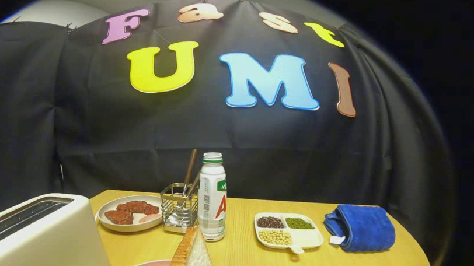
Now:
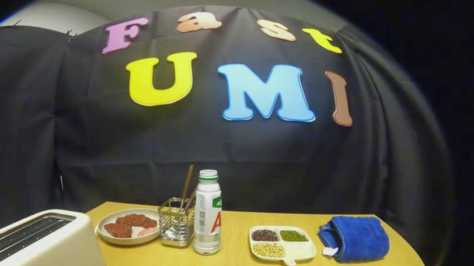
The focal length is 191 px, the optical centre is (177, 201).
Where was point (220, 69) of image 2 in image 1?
[222, 57]
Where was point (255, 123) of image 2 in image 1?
[258, 110]
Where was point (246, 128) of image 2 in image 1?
[249, 114]
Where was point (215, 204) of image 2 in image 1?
[220, 187]
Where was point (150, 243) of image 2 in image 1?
[152, 230]
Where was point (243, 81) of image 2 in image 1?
[246, 69]
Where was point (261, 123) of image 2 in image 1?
[264, 111]
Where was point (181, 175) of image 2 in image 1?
[184, 161]
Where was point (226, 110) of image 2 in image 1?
[229, 97]
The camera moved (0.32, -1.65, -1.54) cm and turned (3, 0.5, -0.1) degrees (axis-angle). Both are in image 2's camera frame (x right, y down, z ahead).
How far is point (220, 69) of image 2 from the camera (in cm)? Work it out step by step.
In image 1: (222, 57)
Lens distortion: too large to triangulate
Estimated depth ≈ 56.1 cm
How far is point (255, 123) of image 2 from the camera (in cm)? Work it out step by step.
In image 1: (258, 110)
Lens distortion: too large to triangulate
Estimated depth ≈ 60.6 cm
